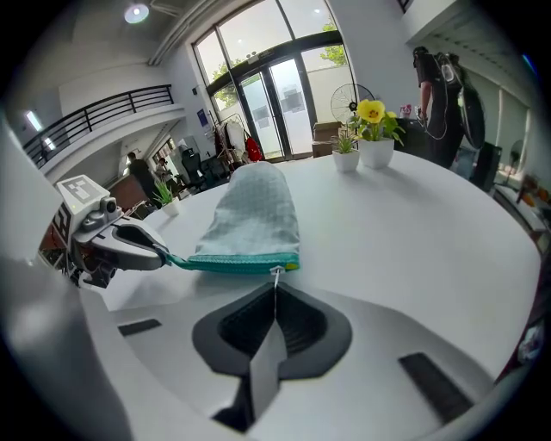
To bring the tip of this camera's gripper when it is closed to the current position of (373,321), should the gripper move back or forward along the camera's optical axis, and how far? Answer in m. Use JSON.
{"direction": "back", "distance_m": 0.036}

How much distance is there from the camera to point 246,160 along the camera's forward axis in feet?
10.154

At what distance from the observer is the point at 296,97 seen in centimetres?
222.4

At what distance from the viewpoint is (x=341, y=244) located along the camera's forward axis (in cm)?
13.9

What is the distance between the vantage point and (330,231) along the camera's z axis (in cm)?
16.0

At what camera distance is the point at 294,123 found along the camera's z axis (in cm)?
264.3

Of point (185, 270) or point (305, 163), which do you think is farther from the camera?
point (305, 163)

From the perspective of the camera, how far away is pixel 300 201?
234 millimetres

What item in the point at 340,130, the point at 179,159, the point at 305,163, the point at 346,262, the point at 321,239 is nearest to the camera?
the point at 346,262

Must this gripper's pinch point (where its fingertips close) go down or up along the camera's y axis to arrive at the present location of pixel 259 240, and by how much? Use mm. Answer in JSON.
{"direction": "up", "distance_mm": 26}

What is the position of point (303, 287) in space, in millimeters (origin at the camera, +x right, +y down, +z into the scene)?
(27, 67, 114)

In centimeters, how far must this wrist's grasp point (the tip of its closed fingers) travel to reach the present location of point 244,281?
4.3

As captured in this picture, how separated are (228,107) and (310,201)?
4113 mm

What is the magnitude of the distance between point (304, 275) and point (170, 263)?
18.1 centimetres

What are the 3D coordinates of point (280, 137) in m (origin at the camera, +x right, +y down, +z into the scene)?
(0.126, -1.986, 2.930)

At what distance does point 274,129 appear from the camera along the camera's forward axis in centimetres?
287.9

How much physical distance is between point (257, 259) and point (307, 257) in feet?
0.182

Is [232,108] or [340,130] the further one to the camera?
[232,108]

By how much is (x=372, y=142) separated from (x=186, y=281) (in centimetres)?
43.0

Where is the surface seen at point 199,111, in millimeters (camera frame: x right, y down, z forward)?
(-2148, -2996, 2755)

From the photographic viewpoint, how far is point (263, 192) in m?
0.173

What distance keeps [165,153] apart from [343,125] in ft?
22.568

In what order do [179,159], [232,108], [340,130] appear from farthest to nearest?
[179,159]
[232,108]
[340,130]

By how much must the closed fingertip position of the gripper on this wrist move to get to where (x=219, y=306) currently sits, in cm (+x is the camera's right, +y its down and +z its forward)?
(-5.3, 4.2, 1.0)

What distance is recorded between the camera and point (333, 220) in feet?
0.563

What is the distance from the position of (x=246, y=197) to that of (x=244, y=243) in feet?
0.216
